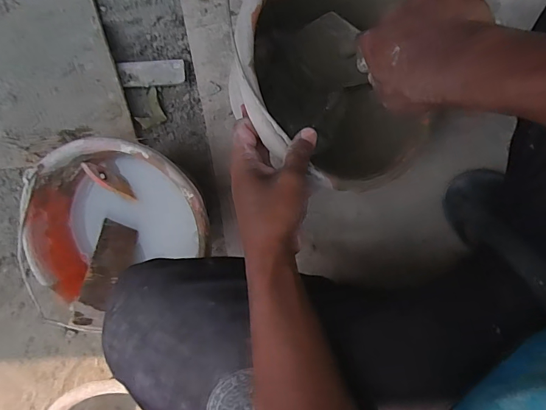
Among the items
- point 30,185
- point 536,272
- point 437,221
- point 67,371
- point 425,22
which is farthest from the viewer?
point 67,371

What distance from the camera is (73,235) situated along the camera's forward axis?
0.585 metres

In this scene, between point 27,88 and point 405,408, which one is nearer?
point 405,408

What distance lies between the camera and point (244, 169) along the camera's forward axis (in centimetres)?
35.9

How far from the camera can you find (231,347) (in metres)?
0.346

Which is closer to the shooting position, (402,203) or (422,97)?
(422,97)

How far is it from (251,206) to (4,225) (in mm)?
572

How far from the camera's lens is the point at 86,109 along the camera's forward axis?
633mm

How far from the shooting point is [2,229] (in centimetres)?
71.3

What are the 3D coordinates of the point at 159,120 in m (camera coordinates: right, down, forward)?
(-0.173, -0.129, 0.641)

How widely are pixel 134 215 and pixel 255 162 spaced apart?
11.89 inches

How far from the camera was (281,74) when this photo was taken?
51.0cm

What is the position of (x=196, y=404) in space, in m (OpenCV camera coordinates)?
(-0.062, 0.163, 0.344)

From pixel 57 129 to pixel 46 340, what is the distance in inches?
14.70

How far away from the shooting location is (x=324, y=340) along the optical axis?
0.327m

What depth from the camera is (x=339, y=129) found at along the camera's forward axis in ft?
1.825

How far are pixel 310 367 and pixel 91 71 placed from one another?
1.709 feet

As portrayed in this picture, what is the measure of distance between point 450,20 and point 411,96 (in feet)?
0.179

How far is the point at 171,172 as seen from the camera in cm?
50.2

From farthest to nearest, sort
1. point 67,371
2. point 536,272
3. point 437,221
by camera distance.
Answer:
point 67,371, point 437,221, point 536,272

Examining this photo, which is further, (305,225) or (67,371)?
(67,371)

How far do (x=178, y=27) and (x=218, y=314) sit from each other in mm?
431

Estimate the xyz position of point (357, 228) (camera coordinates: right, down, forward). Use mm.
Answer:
(130, 35, 635)
